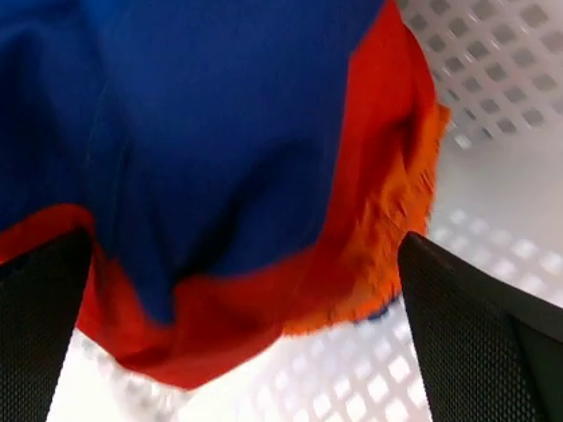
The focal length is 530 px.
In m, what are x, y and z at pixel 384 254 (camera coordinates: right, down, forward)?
(0.032, 0.013, 0.168)

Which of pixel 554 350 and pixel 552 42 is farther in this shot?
pixel 552 42

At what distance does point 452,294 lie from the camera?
0.113 m

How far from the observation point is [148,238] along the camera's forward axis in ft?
0.392

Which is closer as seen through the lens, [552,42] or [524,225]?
[552,42]

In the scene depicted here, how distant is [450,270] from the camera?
0.116m

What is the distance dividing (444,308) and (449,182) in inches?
5.31

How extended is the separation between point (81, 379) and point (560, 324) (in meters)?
0.213

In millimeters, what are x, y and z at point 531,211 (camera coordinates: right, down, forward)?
(92, 0, 198)

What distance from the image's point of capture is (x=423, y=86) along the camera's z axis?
0.566 feet

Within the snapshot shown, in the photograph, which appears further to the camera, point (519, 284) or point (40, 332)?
point (519, 284)

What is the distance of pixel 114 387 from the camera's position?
0.796 ft

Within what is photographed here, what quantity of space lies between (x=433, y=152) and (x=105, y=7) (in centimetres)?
12.3

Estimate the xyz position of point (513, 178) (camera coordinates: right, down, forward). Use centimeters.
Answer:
(9.3, -1.3, 21.3)

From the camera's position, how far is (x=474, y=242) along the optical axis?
0.214m

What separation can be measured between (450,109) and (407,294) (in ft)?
0.339

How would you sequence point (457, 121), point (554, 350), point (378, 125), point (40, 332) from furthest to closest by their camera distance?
point (457, 121)
point (378, 125)
point (40, 332)
point (554, 350)

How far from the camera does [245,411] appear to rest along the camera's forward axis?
0.834 feet

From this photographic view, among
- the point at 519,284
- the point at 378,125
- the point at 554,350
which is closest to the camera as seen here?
the point at 554,350

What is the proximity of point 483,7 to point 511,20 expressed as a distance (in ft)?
0.035

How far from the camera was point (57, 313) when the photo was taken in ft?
0.425

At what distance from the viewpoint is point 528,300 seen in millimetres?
98

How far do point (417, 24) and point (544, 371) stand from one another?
158 mm
